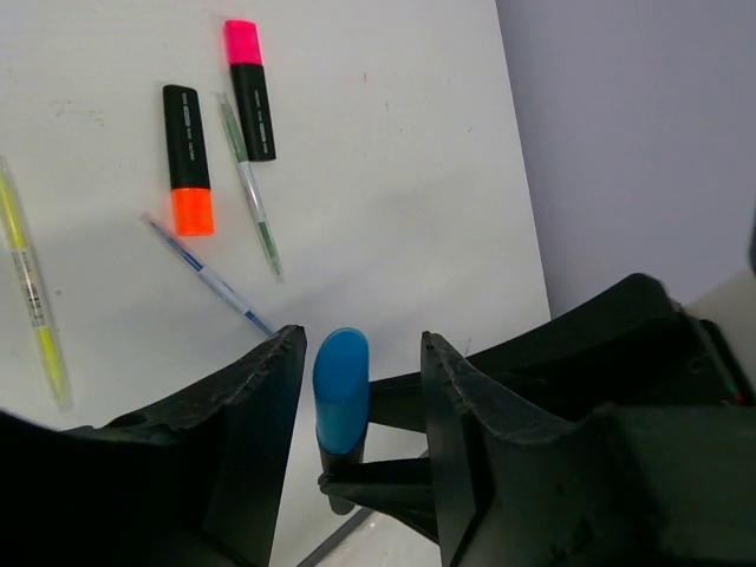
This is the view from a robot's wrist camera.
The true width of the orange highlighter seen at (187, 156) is 2.4 cm.
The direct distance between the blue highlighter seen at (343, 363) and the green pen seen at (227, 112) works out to 28.9 cm.
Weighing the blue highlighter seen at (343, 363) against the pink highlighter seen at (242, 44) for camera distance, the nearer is the blue highlighter.
